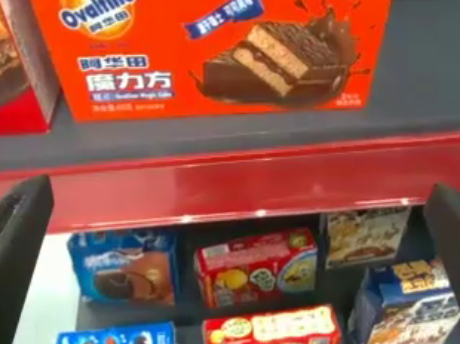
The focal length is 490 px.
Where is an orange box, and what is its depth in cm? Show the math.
Location: (192, 33)
Opposite edges: (45, 36), (382, 36)
Size in pixels = 382 - 45 = 337 px
Actual size ≈ 15.5 cm
Distance = focal length * actual size / size in pixels = 490 * 15.5 / 337 = 22.5 cm
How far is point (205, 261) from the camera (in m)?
0.52
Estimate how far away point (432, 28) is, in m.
0.29
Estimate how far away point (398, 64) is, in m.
0.27
